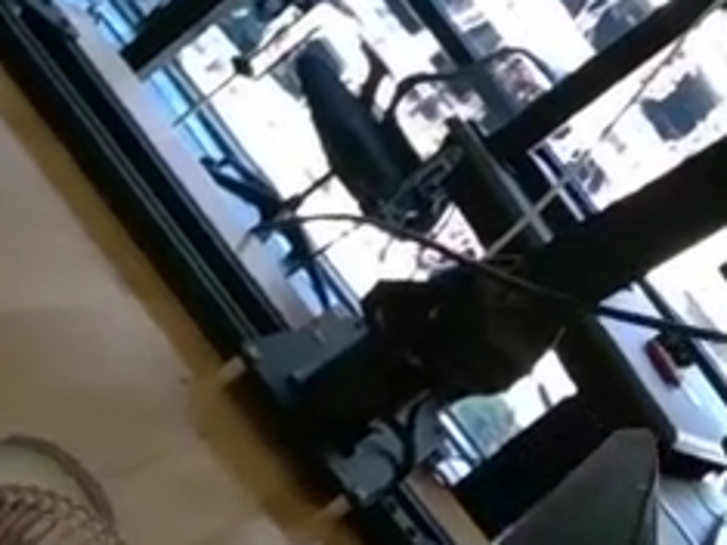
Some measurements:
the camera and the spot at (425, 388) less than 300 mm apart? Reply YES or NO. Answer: NO
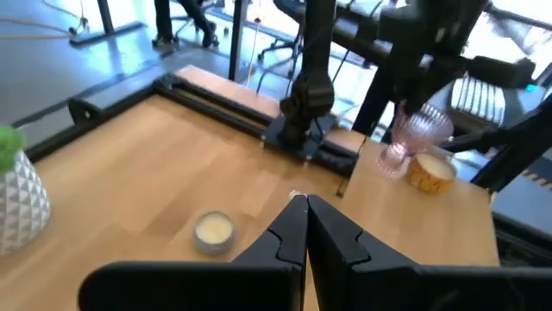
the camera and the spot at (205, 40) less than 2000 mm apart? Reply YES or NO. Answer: NO
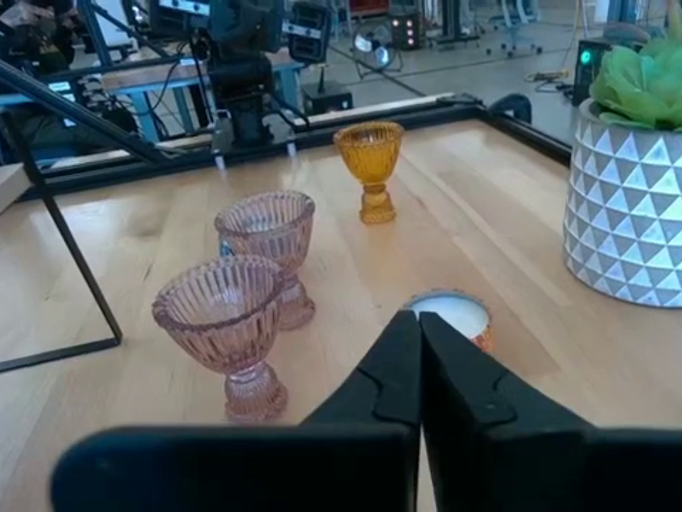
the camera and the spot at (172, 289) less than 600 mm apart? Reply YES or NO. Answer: YES
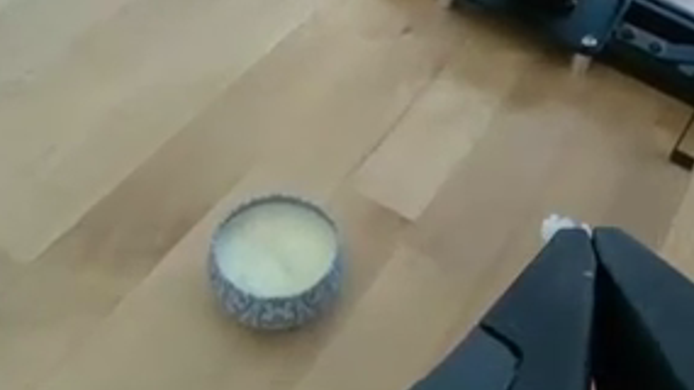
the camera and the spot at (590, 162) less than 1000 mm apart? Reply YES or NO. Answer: YES
